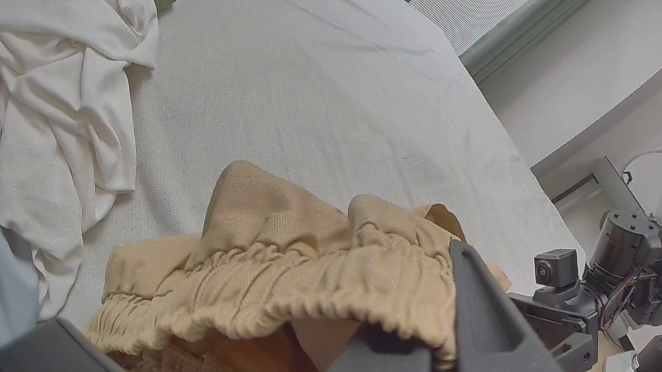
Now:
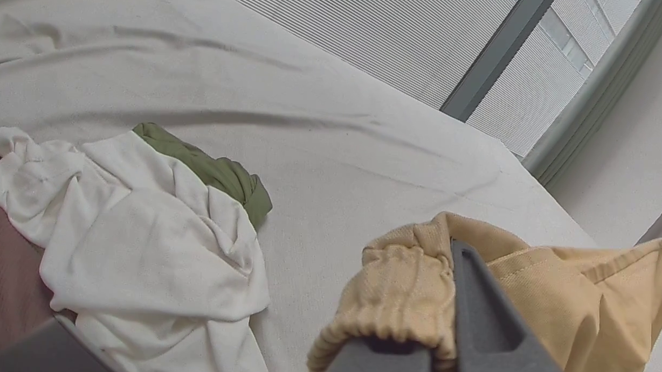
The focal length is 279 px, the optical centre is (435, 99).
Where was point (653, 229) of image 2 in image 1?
[566, 148]
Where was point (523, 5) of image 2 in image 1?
out of view
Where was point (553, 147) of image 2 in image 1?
[493, 48]
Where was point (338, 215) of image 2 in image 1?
[245, 23]
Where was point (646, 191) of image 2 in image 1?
[570, 110]
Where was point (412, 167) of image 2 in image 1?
[336, 12]
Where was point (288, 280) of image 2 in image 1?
[178, 58]
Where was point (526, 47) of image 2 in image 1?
out of view
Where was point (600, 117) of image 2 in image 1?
[545, 30]
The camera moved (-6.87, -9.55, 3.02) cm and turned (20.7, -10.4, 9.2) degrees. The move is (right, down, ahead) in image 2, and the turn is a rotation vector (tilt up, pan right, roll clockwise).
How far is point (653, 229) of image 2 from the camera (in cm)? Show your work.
Match in image 1: (566, 148)
Lens distortion: too large to triangulate
Depth ~ 146.6 cm
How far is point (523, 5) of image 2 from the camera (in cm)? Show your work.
Match in image 1: out of view, so can't triangulate
Depth ~ 142.8 cm
